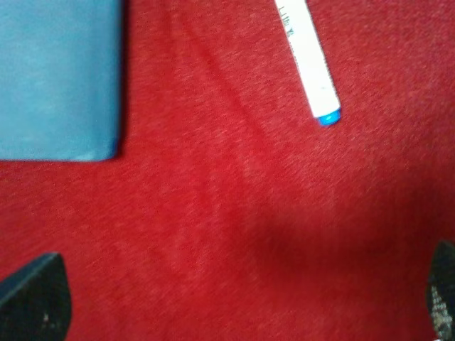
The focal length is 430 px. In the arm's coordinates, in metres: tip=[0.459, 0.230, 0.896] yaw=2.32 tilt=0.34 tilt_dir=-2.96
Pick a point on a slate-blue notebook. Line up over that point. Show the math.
Slate-blue notebook: at (60, 53)
Going straight down, the gripper lands at: (191, 192)
Error right in the picture ≈ -0.071 m
Error up in the picture ≈ 0.082 m
Picture right, in the arm's axes = (cos(yaw), sin(yaw)) = (cos(2.32), sin(2.32)) = (-0.681, 0.732)
Picture up, in the arm's axes = (-sin(yaw), cos(yaw)) = (-0.732, -0.681)
Move = error right × picture right + error up × picture up = -0.071 × (-0.681, 0.732) + 0.082 × (-0.732, -0.681) = (-0.012, -0.108) m
Goal = tip + move = (0.459, 0.230) + (-0.012, -0.108) = (0.447, 0.122) m
Distance to move = √((-0.012)² + (-0.108)²) = 0.109 m
Lined up to begin with (within 0.02 m)? 0.109 ≥ 0.02, so no
